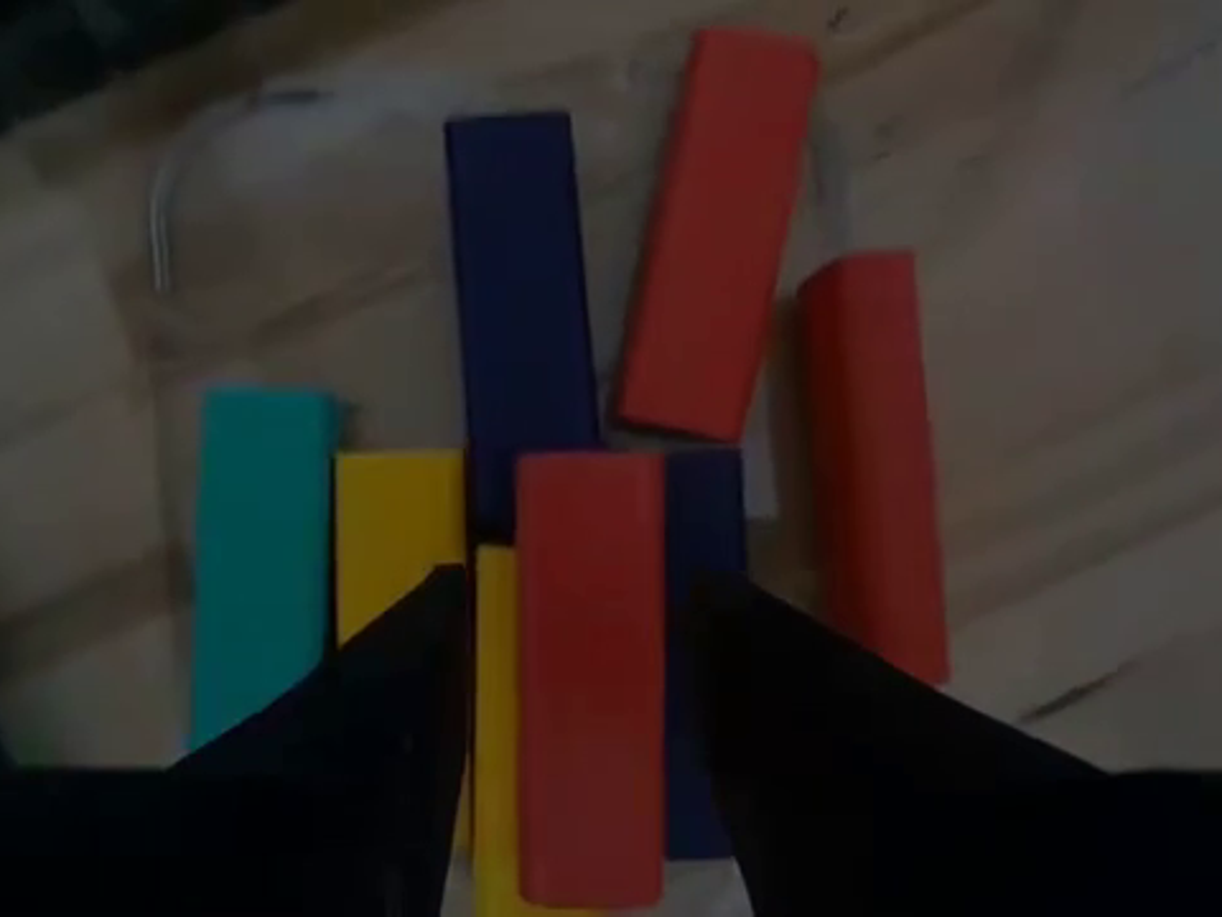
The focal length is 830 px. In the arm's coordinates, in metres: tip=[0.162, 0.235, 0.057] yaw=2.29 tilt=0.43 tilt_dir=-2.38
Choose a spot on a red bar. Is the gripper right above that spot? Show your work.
Red bar: pixel (589, 676)
Where the gripper would land: (576, 594)
Gap right in the picture ≈ 0.002 m
Gap up in the picture ≈ -0.013 m
Picture right, in the arm's axes = (cos(yaw), sin(yaw)) = (cos(2.29), sin(2.29)) = (-0.659, 0.752)
Picture up, in the arm's axes = (-sin(yaw), cos(yaw)) = (-0.752, -0.659)
Move = gap right × picture right + gap up × picture up = 0.002 × (-0.659, 0.752) + (-0.013) × (-0.752, -0.659) = (0.008, 0.010) m
Goal = tip + move = (0.162, 0.235) + (0.008, 0.010) = (0.170, 0.245) m
Distance to move = √(0.008² + 0.010²) = 0.013 m
Lined up (within 0.02 m)? 0.013 < 0.02, so yes
